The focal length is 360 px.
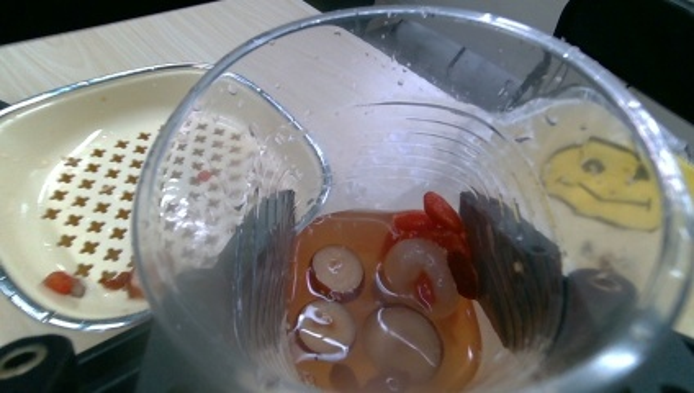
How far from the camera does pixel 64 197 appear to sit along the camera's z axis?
0.180 m

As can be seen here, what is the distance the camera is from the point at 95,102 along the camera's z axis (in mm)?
197

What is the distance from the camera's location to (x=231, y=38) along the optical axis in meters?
0.483

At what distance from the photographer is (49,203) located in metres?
0.176

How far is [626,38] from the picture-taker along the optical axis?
2.437 ft

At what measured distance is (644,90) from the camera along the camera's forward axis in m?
0.747

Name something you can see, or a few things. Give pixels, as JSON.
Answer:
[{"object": "clear plastic cup", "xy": [410, 213]}]

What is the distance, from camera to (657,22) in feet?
2.280

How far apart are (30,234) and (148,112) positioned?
0.291 ft

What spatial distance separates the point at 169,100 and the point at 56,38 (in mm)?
323

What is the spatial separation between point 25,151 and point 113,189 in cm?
4.3

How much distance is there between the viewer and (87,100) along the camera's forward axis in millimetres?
194

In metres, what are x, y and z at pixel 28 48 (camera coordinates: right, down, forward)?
(-0.351, -0.163, 0.391)

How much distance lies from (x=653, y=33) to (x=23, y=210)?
3.248ft

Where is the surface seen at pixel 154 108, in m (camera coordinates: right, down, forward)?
(-0.117, -0.053, 0.215)
